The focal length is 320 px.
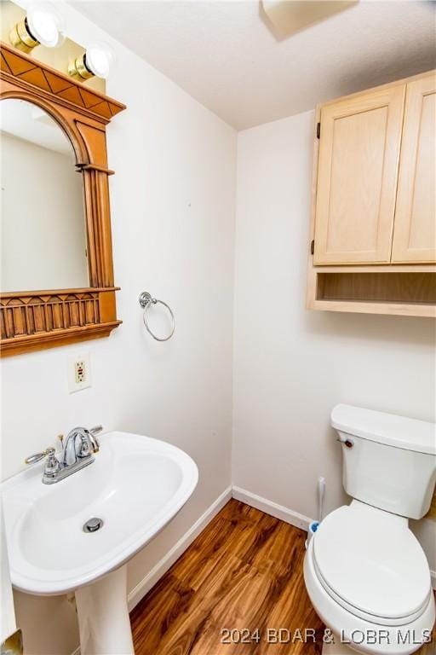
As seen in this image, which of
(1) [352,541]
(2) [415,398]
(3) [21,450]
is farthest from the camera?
(2) [415,398]

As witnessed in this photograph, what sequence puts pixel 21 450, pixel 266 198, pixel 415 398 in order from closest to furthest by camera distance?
pixel 21 450 < pixel 415 398 < pixel 266 198

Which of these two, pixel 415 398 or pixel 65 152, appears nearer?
pixel 65 152

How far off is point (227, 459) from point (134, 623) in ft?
3.04

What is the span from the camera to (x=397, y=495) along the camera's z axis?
4.46ft

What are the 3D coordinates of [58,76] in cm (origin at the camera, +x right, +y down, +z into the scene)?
(-46, -72, 90)

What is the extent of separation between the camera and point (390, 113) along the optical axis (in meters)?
1.16

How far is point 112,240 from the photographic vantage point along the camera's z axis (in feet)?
3.92

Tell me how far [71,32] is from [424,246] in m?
1.38

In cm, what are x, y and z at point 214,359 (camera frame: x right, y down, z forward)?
(-2, 19, 185)

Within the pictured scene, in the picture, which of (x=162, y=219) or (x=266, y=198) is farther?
(x=266, y=198)

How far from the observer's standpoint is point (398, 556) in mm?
1150

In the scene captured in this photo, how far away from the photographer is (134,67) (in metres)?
1.21

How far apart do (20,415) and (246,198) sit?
5.07ft

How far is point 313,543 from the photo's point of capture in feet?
4.00

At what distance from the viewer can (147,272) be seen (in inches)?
53.4

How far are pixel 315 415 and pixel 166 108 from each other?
1660 millimetres

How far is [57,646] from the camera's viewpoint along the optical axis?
111 cm

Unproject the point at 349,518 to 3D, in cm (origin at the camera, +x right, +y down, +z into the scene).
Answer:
(55, 80, 133)

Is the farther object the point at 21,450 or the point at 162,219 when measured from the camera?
the point at 162,219

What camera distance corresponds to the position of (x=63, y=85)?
929 millimetres

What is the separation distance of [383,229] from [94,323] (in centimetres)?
114

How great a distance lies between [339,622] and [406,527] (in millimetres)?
504
